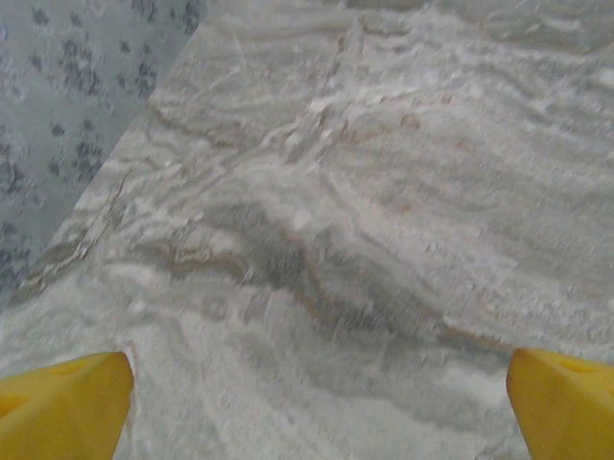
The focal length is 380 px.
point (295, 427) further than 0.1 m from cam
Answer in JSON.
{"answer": true}
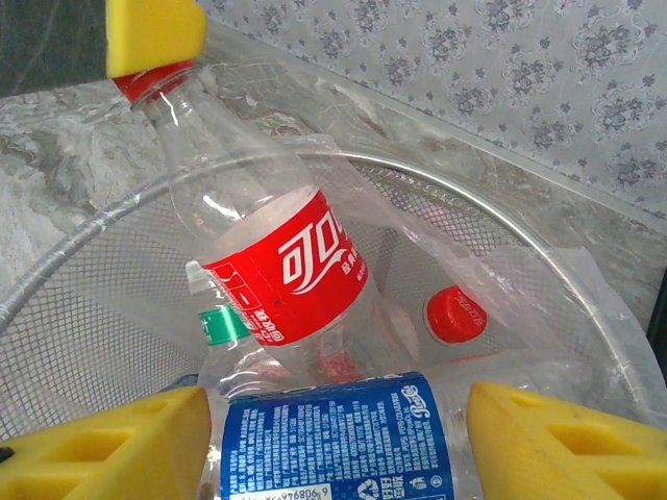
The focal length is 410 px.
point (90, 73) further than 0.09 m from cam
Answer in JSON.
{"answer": true}
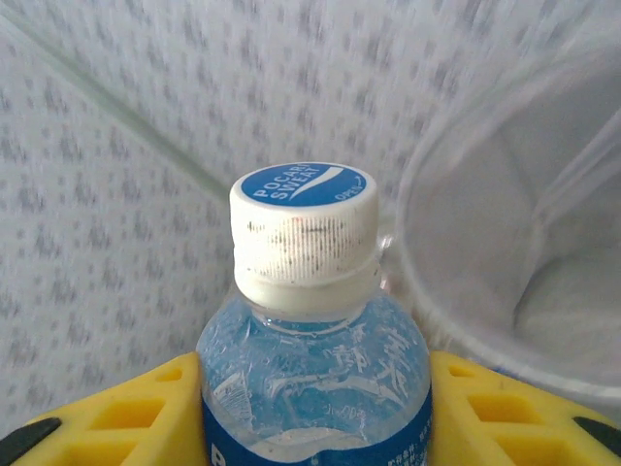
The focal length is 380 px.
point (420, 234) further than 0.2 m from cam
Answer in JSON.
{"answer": true}
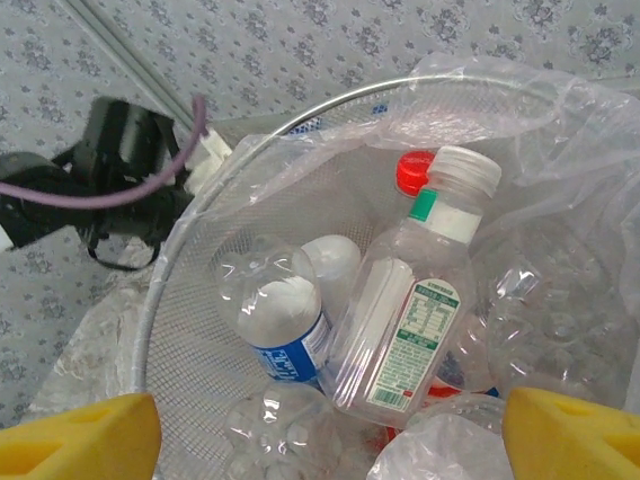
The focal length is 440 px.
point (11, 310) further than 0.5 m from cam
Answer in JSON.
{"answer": true}
